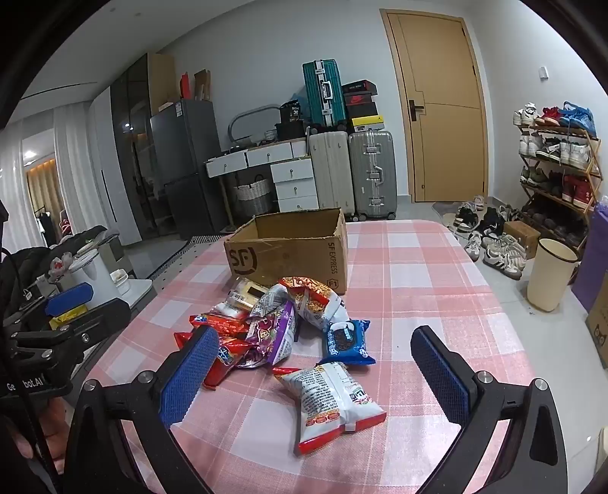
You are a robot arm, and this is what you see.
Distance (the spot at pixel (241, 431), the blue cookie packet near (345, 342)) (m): 0.17
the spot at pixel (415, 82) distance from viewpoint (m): 1.77
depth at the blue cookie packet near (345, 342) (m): 0.28
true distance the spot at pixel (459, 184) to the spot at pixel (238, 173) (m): 2.53
